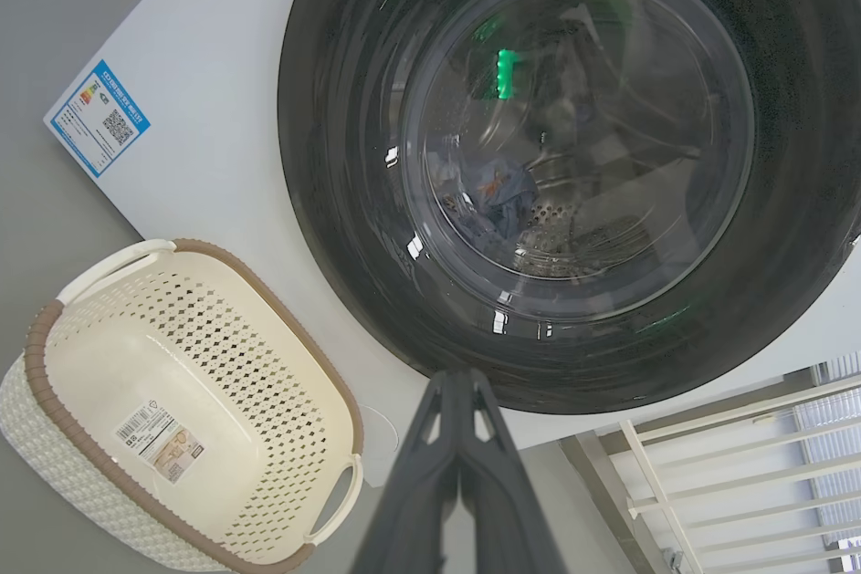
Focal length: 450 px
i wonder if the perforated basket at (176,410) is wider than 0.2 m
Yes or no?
Yes.
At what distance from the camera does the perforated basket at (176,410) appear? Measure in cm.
Looks like 46.6 cm.
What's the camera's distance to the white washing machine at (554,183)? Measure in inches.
Its depth is about 16.0 in.
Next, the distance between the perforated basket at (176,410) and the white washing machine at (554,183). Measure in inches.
approx 17.6 in
